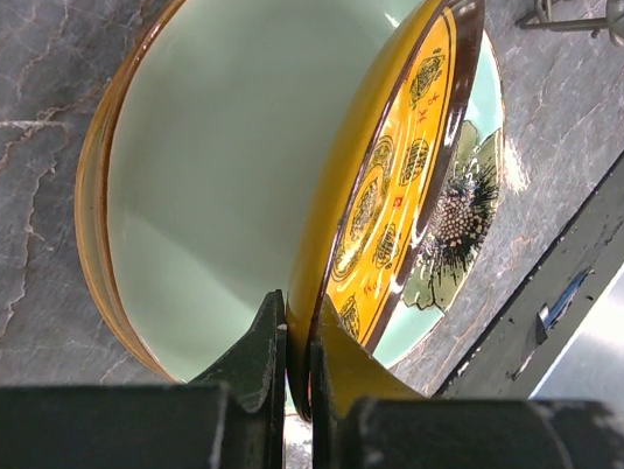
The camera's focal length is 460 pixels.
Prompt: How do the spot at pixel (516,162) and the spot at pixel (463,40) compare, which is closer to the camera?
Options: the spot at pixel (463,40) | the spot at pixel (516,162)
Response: the spot at pixel (463,40)

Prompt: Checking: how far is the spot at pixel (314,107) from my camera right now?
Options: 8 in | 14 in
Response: 8 in

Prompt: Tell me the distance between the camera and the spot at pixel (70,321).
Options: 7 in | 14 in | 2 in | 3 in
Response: 7 in

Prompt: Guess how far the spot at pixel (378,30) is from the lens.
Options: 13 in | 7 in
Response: 7 in

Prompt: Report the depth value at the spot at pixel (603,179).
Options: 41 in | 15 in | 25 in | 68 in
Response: 15 in

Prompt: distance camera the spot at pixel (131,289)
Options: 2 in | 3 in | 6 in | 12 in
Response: 6 in

